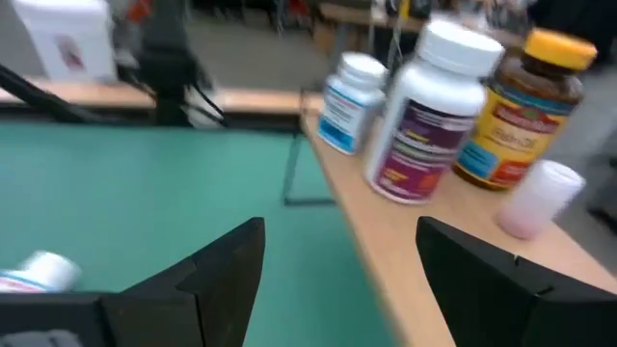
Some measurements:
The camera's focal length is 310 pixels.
<question>If something were placed exactly halfway between the white lid at pixel column 459, row 49 and the cap at pixel column 562, row 49, would it appear to the left of the white lid at pixel column 459, row 49?</question>
<answer>no</answer>
<question>Which side of the image, left or right, is nearer to the white lid at pixel column 459, row 49?</question>
<answer>right</answer>
<question>Seen from the wrist camera, if the gripper carried a box over to the cap at pixel column 562, row 49, which way would the gripper move, right or left?</question>
<answer>right</answer>
